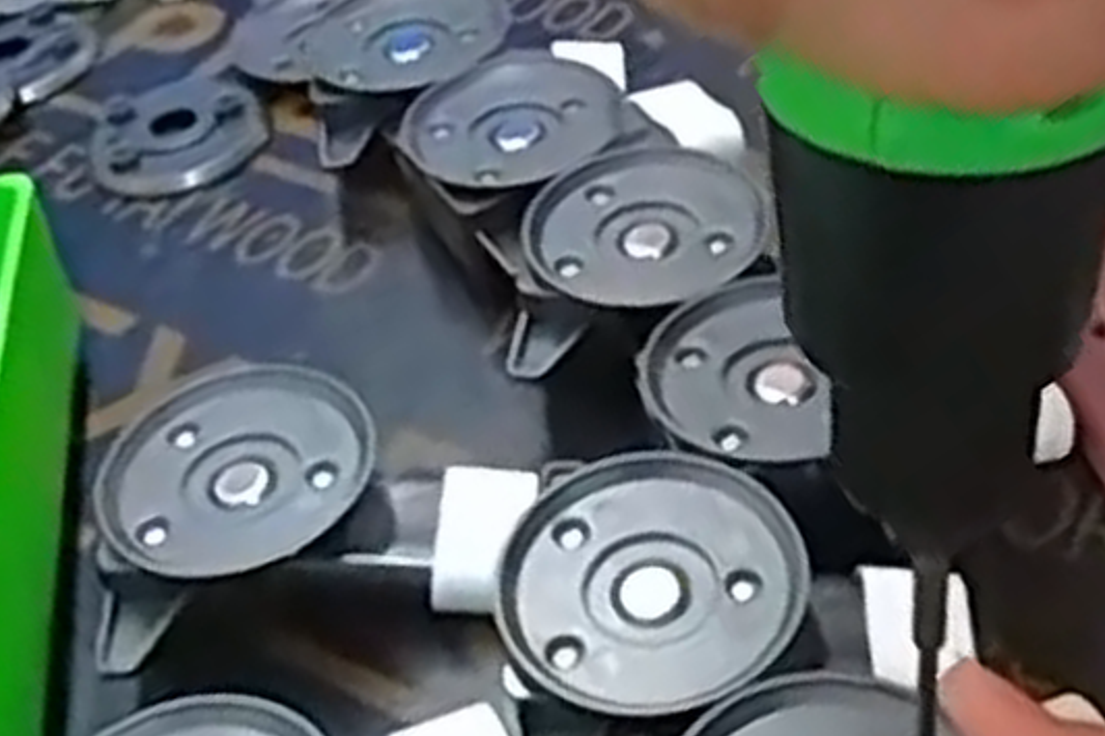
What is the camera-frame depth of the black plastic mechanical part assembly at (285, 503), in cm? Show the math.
Edge pixels: (95, 551), (542, 478)
Actual size across the view ≈ 7.3 cm
Size in the image = √((542 − 95)² + (551 − 478)²) = 453 px
Focal length ≈ 1630 px
Depth = focal length × actual size / size in the image = 1630 × 7.3 / 453 = 26.3 cm
